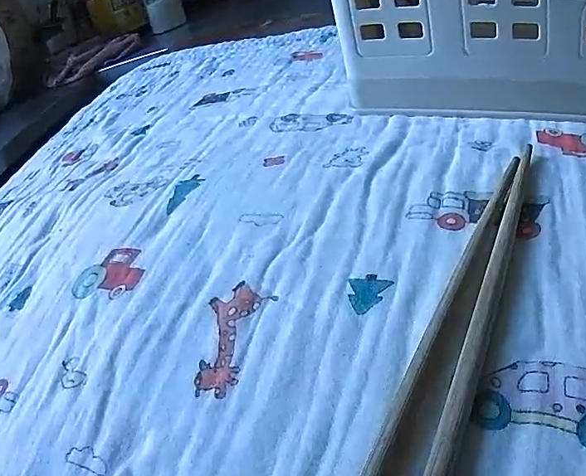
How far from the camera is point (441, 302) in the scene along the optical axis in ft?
0.531

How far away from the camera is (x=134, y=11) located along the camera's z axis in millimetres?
897

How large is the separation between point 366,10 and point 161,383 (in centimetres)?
21.9

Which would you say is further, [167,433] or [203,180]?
[203,180]

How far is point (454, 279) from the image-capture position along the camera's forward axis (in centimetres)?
16.9

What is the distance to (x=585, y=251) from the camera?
0.168m

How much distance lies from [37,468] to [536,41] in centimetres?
30.1

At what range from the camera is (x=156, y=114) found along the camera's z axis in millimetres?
427

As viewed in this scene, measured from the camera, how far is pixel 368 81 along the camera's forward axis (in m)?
0.297

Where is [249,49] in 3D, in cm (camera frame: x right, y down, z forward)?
(-5.4, -20.1, 51.7)

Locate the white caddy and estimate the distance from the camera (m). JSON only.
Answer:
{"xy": [493, 22], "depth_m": 0.243}

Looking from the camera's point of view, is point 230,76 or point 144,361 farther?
point 230,76

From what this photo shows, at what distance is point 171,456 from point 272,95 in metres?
0.287

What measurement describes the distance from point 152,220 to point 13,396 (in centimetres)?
11.6

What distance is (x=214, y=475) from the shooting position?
14.0cm

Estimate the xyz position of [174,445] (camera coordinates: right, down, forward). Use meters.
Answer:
(-0.041, 0.064, 0.153)

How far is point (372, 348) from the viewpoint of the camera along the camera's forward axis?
0.525 ft

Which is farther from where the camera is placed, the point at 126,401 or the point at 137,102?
the point at 137,102
